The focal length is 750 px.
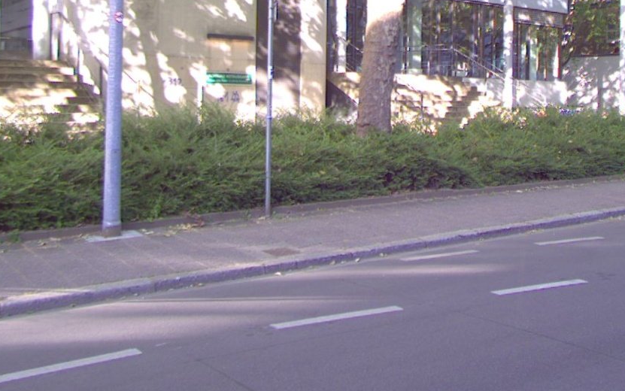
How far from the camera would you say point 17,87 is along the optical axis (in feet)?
48.9

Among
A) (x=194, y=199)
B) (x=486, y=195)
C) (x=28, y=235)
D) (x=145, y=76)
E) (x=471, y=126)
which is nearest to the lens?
(x=28, y=235)

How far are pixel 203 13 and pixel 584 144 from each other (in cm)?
912

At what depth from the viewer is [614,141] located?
48.1 feet

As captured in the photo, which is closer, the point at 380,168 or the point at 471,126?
the point at 380,168

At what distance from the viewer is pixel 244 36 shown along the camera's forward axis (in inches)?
710

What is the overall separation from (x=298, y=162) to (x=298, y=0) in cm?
975

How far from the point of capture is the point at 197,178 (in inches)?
367

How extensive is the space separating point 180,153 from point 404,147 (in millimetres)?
3412

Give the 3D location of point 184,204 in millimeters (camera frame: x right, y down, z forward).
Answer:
(-1506, 89, 9113)

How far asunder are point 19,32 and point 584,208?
1743cm

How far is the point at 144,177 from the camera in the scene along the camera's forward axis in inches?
362

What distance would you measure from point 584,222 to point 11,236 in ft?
23.0

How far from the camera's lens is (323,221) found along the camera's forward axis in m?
9.13

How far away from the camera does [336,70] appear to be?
20.9 metres

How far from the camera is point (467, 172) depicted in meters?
11.9

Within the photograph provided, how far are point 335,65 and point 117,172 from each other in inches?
510

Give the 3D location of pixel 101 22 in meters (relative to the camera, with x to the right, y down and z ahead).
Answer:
(-4.67, -3.68, 16.60)

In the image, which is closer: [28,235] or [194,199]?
[28,235]

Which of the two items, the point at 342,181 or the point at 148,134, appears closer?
the point at 148,134

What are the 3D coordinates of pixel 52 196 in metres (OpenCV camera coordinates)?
(-2.77, -0.01, 8.28)

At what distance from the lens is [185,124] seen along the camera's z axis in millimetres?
10427

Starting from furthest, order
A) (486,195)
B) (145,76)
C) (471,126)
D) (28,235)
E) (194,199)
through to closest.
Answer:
(145,76), (471,126), (486,195), (194,199), (28,235)
